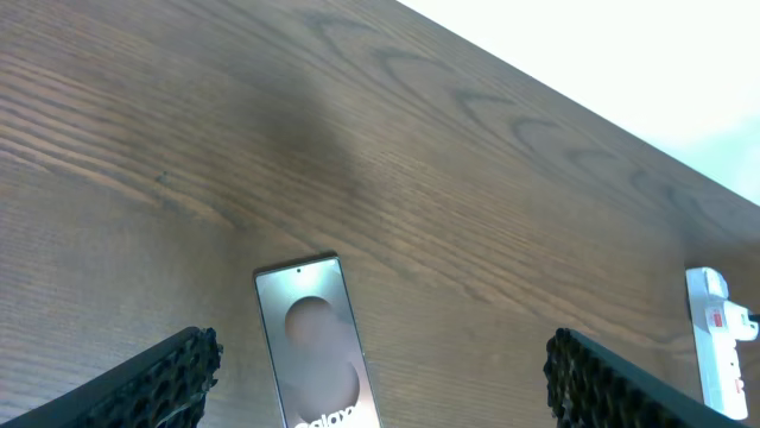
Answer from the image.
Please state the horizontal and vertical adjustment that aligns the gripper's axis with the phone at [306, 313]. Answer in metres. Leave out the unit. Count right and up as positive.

[-0.064, -0.146]

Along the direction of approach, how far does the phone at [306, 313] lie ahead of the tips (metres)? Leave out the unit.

0.185

